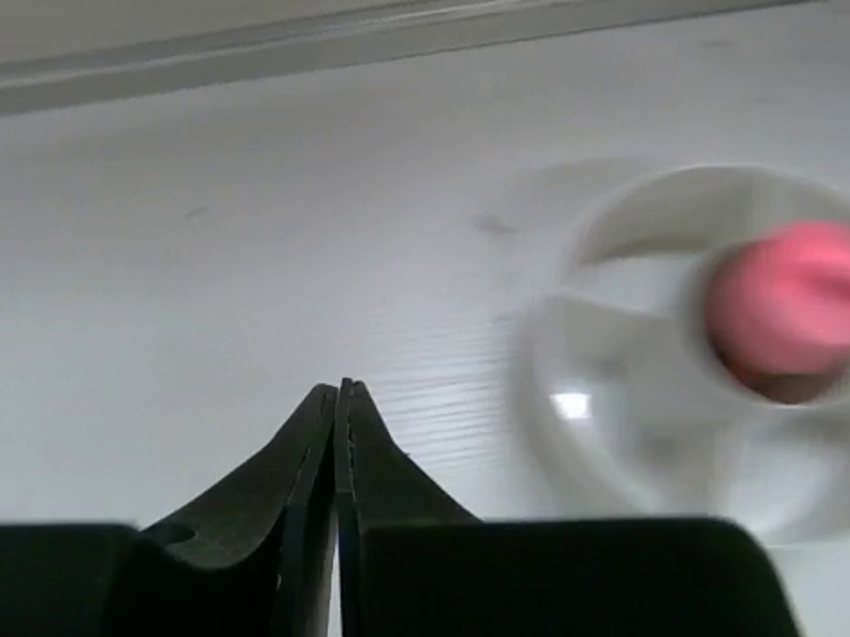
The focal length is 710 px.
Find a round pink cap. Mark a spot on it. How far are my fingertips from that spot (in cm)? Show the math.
Where the fingertips would meet: at (340, 397), depth ≈ 14.9 cm
Round pink cap: at (813, 296), depth ≈ 20.6 cm
Forward = object depth - fingertip depth = 20.6 - 14.9 = 5.7 cm
Right of the fingertips ≈ 13.6 cm
Down from the fingertips ≈ -2.2 cm
Distance = √(forward² + right² + down²) = √(5.7² + 13.6² + (-2.2)²) = 14.9 cm
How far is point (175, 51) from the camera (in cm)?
44.5
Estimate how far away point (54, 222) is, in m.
0.408
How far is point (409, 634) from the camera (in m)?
0.031
